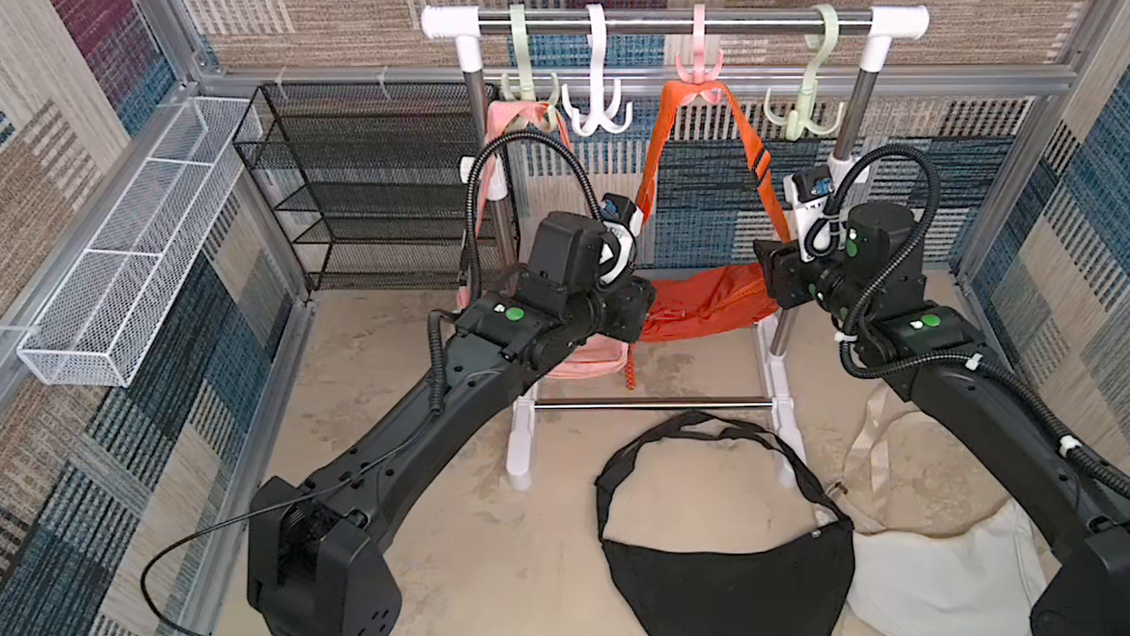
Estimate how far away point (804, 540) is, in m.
0.893
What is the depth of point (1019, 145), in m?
1.052
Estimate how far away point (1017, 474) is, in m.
0.515
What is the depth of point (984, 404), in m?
0.534
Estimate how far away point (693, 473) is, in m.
0.984
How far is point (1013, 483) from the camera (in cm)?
52.1
